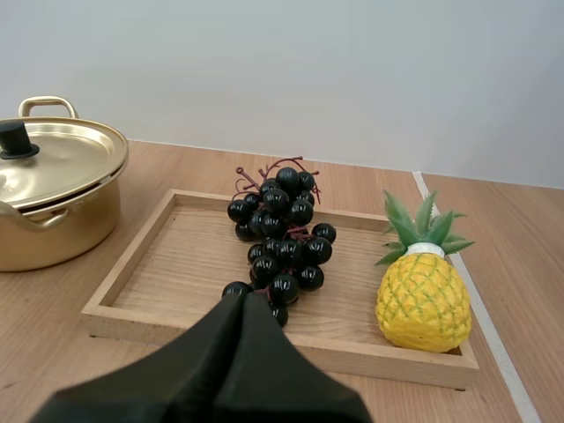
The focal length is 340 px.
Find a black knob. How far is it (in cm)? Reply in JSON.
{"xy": [16, 145], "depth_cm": 27.2}
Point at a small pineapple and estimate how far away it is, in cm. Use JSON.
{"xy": [424, 301], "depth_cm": 20.8}
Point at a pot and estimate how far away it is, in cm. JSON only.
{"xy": [62, 163], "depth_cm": 28.2}
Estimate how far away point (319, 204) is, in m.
0.40
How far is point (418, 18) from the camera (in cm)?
37.0
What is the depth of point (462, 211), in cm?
40.5
